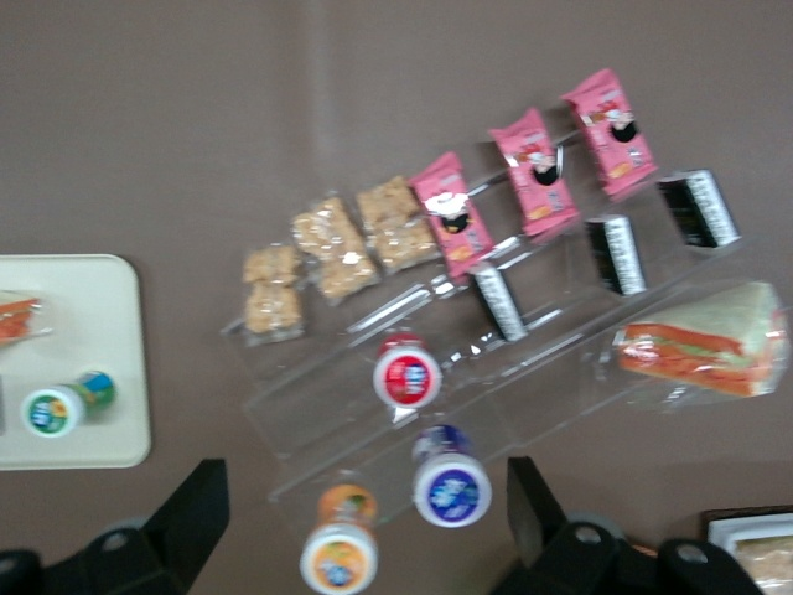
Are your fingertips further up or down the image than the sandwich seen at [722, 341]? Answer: In the image, the fingertips appear further down.
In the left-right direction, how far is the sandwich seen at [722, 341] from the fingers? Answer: About 24.7 cm to the right.
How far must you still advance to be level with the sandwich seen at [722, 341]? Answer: I'd say 19.9 cm.
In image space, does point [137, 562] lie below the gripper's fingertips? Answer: Yes.
